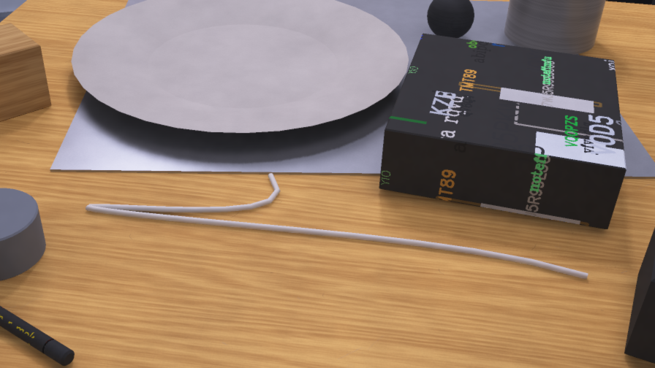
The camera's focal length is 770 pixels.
Input: Looking at this photo, what's the depth of the ball located at (450, 17), in m? Digits only.
Output: 0.639
Input: i need the depth for the box located at (507, 131)
Answer in m. Digits only.
Output: 0.455
Input: Give me the depth of the plate located at (240, 63). Answer in m. Digits only.
Output: 0.603
Input: Quick one: depth of point (554, 89), in m? Digits only.
Output: 0.502
Input: Find the depth of point (544, 139). Answer in m. Digits only.
Output: 0.449
Input: Along the optical axis, what's the offset from point (591, 321) to point (205, 208), in m? Digits only.
Output: 0.060
